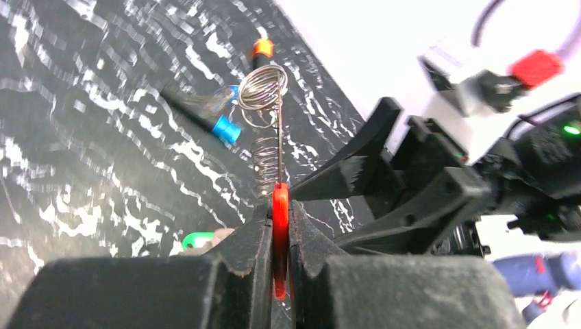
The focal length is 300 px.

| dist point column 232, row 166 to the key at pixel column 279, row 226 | 28.3 cm. |
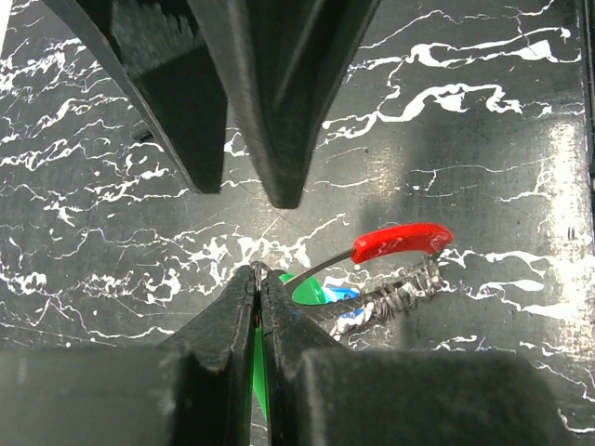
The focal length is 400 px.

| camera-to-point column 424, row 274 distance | 28.8 cm. |
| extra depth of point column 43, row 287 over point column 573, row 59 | 14.5 cm. |
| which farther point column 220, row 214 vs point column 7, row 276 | Point column 7, row 276. |
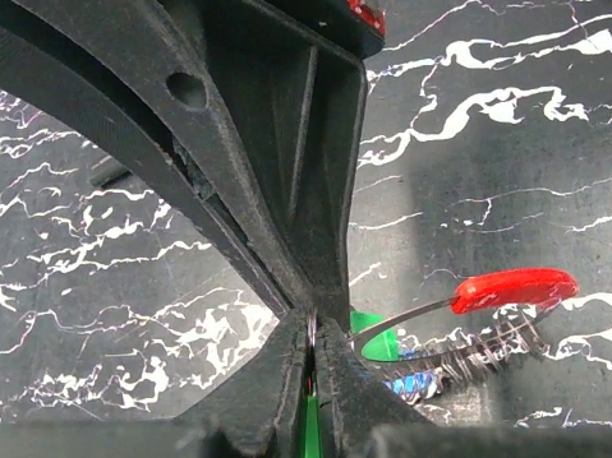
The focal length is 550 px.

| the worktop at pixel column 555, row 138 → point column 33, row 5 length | 27.5 cm. |
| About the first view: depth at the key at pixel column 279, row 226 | 10.5 cm. |
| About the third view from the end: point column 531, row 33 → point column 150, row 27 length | 59.9 cm. |
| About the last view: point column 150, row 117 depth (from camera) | 13.2 cm. |
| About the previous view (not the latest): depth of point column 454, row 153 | 29.9 cm. |
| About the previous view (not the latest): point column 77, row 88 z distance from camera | 48.0 cm. |
